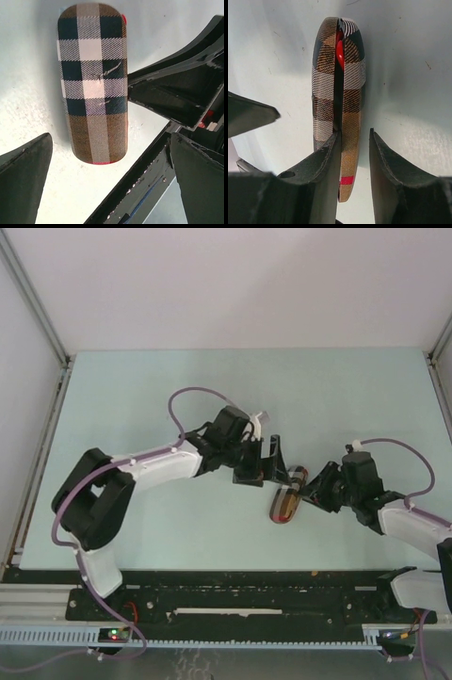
forward end effector travel left to the case seen at column 340, row 93 ... 0.8 centimetres
lateral gap from the jaws to the case seen at column 340, row 93 ... 0.9 centimetres left
